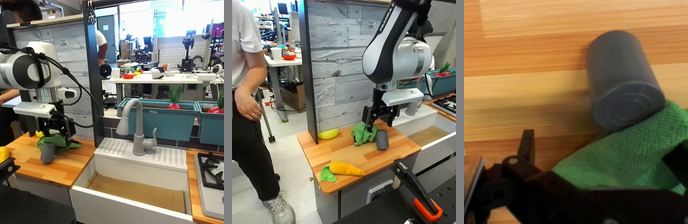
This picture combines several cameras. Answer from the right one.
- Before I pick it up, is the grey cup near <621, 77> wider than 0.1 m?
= No.
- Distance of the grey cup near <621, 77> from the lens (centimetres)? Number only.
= 14.1
